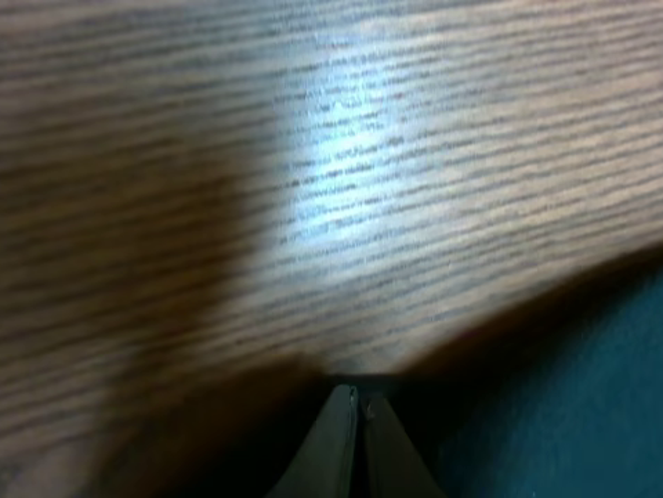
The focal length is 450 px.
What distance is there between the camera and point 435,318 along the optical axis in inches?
4.94

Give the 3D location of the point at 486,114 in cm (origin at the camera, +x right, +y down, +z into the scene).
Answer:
(4.2, -3.6, 11.7)

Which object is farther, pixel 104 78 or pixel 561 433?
pixel 561 433

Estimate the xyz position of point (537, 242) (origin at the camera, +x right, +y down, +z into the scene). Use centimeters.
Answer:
(6.0, -0.2, 12.7)

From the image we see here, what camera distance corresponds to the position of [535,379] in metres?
0.13

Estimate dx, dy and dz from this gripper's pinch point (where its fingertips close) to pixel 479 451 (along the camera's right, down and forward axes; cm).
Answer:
(3.7, 2.4, 3.1)

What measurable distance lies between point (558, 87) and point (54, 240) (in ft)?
0.43

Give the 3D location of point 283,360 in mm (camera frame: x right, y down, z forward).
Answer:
(-12, 29, 120)

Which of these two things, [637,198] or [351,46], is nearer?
[351,46]

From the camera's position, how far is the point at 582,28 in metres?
0.12

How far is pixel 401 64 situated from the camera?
11.1 centimetres

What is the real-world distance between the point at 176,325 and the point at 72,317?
0.075 feet

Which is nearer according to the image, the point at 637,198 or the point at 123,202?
the point at 123,202

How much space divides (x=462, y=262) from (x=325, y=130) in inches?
2.04

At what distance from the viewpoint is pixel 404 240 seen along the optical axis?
11.9 cm

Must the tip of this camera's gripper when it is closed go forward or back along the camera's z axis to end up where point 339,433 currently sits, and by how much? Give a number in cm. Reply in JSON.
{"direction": "back", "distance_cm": 2.2}

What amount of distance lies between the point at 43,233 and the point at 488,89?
0.11 metres

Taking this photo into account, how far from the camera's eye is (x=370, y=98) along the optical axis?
0.11 m

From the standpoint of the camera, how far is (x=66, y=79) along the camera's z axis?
9.9 centimetres

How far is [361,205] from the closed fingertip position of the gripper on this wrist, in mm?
50

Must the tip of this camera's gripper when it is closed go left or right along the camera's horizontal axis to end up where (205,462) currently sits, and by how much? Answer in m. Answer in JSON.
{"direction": "left", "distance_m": 0.039}

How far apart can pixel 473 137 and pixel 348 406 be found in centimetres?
7.7

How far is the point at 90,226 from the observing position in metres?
0.11

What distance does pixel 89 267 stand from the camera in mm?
107

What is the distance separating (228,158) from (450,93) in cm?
5.9
